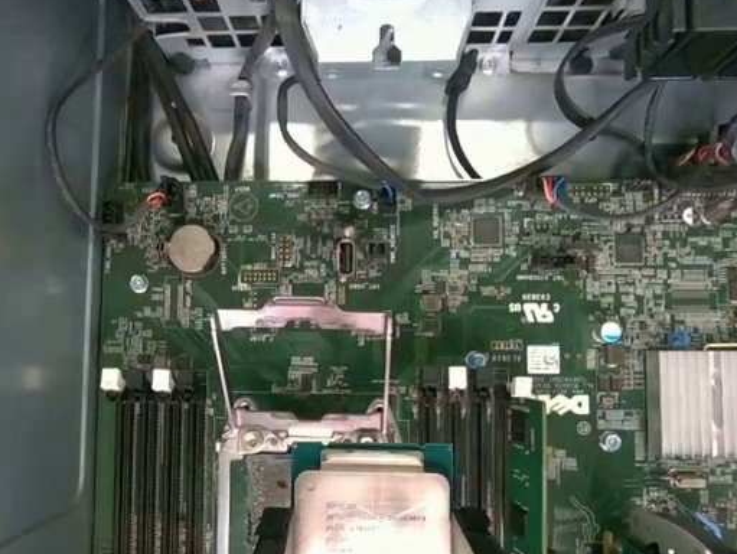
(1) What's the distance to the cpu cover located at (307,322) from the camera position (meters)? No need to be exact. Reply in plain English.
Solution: Estimated at 0.24 metres.
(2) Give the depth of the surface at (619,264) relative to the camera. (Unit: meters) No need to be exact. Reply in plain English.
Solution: It's roughly 0.24 metres from the lens.
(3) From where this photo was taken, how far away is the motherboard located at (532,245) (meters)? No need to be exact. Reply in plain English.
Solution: The motherboard located at (532,245) sits about 0.24 metres away.
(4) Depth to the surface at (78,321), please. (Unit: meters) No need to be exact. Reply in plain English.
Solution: Estimated at 0.22 metres.
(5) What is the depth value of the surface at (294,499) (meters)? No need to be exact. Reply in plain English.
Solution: Close to 0.15 metres.
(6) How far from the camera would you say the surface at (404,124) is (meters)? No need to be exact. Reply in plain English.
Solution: Estimated at 0.26 metres.
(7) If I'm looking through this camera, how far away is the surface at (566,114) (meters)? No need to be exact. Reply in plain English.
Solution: Looks like 0.24 metres.
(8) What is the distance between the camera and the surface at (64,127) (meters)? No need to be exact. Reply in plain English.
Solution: Looks like 0.21 metres.
